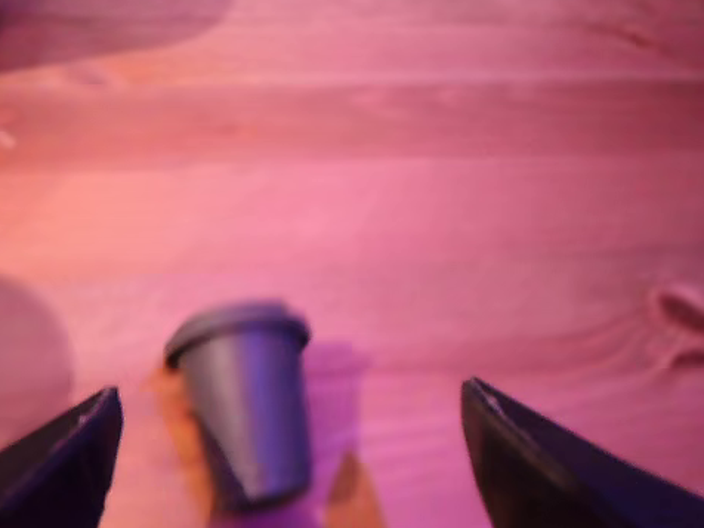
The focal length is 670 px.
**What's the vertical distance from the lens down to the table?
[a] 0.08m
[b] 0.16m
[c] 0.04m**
b

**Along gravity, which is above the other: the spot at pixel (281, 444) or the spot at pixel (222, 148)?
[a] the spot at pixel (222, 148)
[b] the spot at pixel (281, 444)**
b

